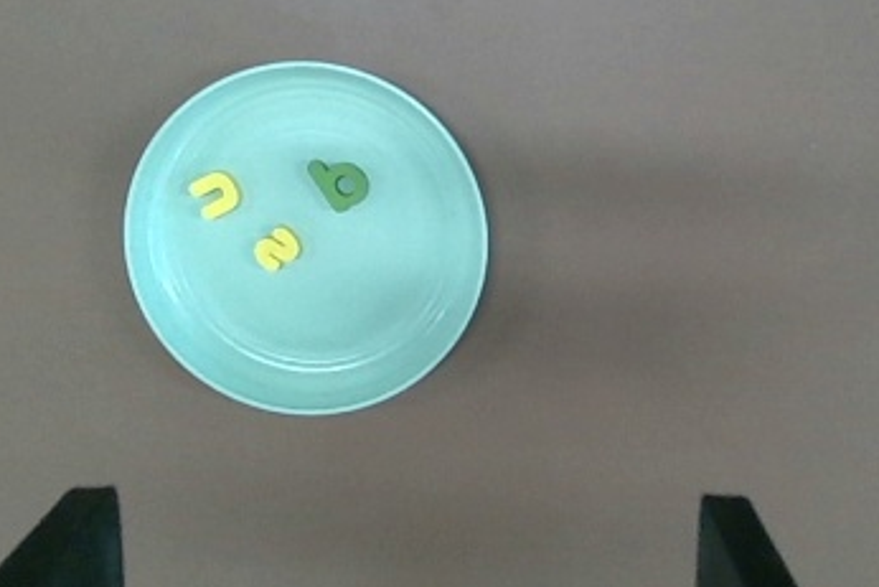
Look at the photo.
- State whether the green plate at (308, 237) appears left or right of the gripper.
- Hmm, left.
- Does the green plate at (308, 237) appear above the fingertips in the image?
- Yes.
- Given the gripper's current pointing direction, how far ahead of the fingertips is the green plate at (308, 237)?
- Around 39.5 centimetres to go.
